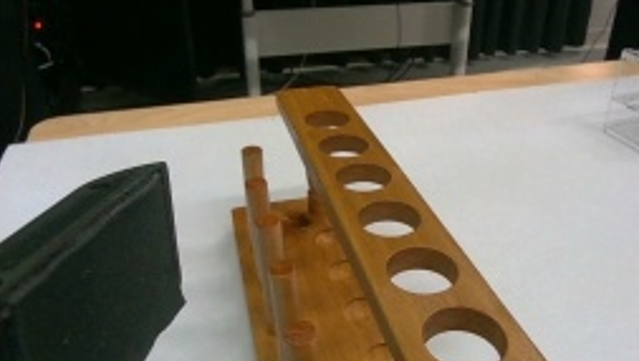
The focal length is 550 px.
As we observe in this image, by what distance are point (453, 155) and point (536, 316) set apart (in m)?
0.175

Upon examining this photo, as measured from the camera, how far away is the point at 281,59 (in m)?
2.287

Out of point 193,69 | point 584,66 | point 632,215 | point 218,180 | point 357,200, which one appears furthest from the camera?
point 193,69

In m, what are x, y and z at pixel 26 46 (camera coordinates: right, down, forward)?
(-0.683, -0.317, 1.379)

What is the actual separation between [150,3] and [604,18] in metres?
2.196

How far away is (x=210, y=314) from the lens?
280 millimetres

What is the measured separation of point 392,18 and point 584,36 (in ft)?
4.300

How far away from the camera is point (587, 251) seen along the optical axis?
1.018 ft

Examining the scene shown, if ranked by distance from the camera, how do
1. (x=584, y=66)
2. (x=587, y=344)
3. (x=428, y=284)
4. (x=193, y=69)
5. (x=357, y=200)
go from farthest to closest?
(x=193, y=69) > (x=584, y=66) > (x=428, y=284) > (x=587, y=344) > (x=357, y=200)

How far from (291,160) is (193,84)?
1.405 m

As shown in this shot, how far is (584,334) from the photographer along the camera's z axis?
0.837 feet

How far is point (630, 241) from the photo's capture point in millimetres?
317

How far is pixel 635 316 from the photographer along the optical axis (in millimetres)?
263

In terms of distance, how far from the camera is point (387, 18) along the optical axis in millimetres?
1870

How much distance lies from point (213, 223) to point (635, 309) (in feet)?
0.800

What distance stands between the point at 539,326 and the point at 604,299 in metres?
0.046

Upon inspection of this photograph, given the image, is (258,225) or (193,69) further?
(193,69)

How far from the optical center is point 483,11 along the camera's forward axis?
239.2 centimetres

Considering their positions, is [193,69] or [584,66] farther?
[193,69]

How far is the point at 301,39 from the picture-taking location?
6.063 ft

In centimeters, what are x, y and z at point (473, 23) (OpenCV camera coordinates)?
(70.1, -71.3, 240.8)

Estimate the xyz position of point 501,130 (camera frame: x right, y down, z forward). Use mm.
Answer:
(157, -43, 456)

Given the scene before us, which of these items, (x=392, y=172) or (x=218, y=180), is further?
(x=218, y=180)
